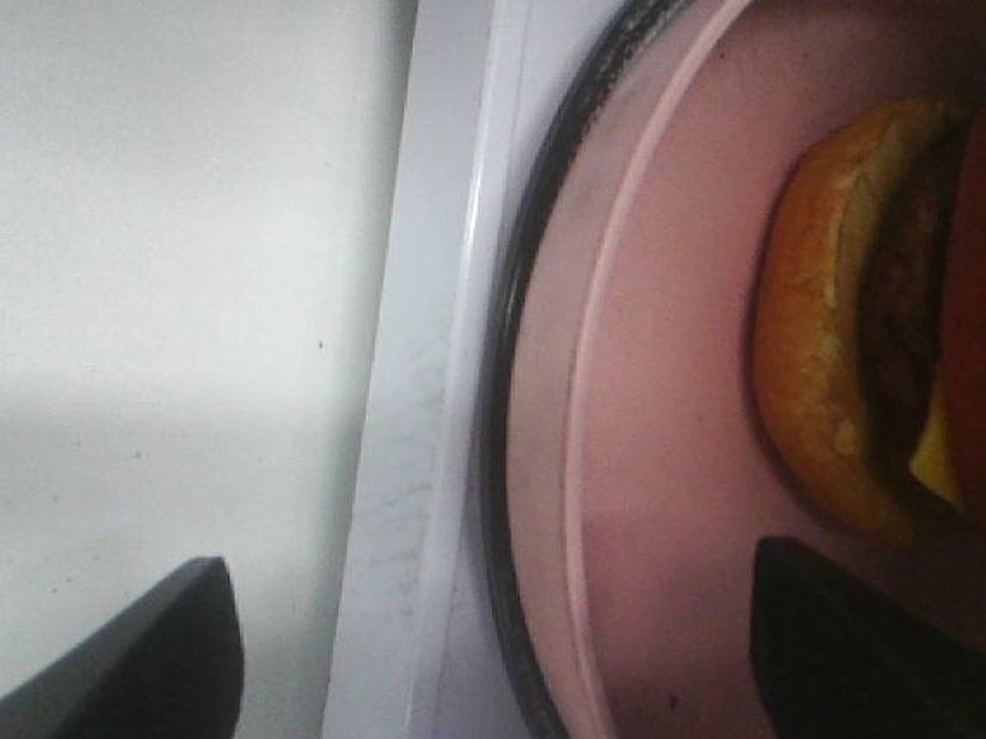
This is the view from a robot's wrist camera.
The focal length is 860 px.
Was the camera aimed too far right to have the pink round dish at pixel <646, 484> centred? no
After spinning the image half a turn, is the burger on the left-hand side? yes
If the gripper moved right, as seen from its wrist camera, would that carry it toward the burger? yes
